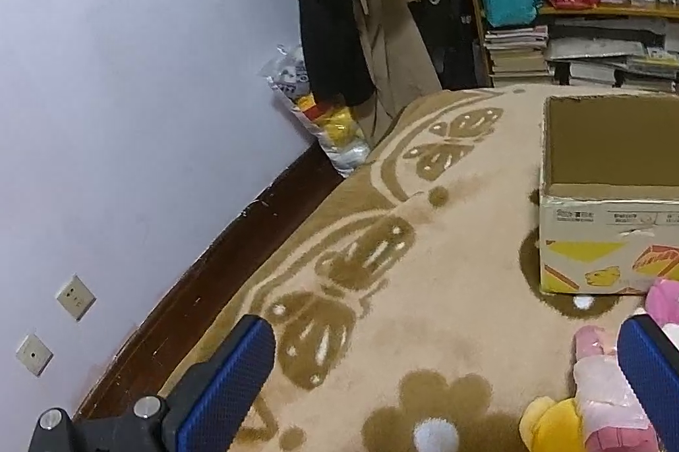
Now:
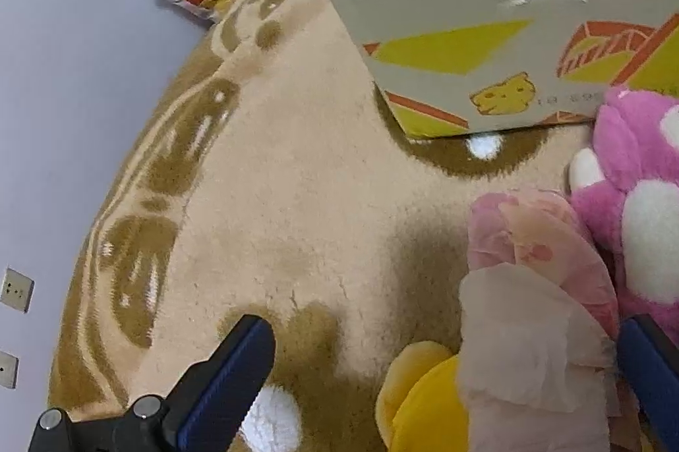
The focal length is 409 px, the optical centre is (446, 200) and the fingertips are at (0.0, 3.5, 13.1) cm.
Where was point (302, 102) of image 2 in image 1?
[470, 253]
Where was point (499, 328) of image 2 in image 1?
[600, 379]
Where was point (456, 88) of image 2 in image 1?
[581, 269]
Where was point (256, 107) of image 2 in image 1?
[434, 248]
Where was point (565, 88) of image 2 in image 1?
[634, 276]
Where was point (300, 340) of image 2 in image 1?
[461, 394]
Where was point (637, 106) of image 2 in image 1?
[669, 288]
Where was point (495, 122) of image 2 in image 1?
[593, 289]
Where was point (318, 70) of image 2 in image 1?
[480, 234]
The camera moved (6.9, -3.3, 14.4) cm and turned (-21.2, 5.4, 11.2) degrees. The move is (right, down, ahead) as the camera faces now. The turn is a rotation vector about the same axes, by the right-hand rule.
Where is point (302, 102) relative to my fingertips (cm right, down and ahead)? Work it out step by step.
Same point in image 1: (470, 253)
Lens distortion: too large to triangulate
Estimated depth ~ 23.5 cm
Right of the camera ~ -8.9 cm
Down from the camera ~ -6.1 cm
From the fingertips = (right, down, depth) - fingertips = (-8.9, -6.1, 23.5) - (0.0, 3.5, 13.1) = (-8.9, -9.6, 10.4) cm
Between the fingers? no
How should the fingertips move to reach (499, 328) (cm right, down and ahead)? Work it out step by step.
Same point in image 1: (600, 379)
Lens distortion: too large to triangulate
Estimated depth ~ 11.0 cm
Right of the camera ~ 1.5 cm
Down from the camera ~ 3.6 cm
From the fingertips = (right, down, depth) - fingertips = (1.5, 3.6, 11.0) - (0.0, 3.5, 13.1) = (1.5, 0.1, -2.1) cm
Between the fingers? yes
